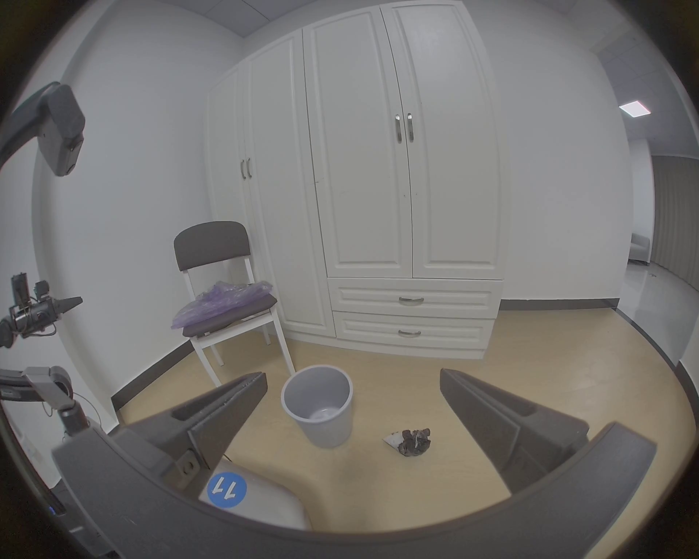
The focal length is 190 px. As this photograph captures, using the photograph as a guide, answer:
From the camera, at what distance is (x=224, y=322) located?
0.60m

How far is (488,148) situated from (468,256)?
16.74 inches

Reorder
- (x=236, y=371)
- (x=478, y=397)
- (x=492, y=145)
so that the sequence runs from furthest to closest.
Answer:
1. (x=236, y=371)
2. (x=492, y=145)
3. (x=478, y=397)

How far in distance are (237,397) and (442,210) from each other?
777mm

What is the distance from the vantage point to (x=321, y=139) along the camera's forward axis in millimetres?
682

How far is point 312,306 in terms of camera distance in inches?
39.97

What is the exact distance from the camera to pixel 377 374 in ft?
2.81

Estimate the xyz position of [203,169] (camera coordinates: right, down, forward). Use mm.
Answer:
(-1099, -835, 1067)

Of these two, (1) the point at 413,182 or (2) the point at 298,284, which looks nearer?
(1) the point at 413,182

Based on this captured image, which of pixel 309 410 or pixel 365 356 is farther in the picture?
pixel 365 356

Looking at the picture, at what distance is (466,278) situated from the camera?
0.70m

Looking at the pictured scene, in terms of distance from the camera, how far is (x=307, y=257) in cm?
90.9

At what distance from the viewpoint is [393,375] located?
0.83m

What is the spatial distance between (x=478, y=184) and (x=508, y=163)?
153 mm

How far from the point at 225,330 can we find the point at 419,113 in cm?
109.5

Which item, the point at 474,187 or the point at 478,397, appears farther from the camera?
the point at 474,187

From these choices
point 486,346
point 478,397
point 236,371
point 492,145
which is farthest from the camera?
point 236,371

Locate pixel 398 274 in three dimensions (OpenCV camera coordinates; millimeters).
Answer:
(212, -25, 796)

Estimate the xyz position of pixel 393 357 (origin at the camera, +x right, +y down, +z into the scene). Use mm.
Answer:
(235, 414, 948)

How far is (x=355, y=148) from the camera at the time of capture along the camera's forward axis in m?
0.66

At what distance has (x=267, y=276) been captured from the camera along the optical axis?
104.6 centimetres

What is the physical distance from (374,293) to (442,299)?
303 millimetres

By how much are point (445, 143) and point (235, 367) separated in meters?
1.49
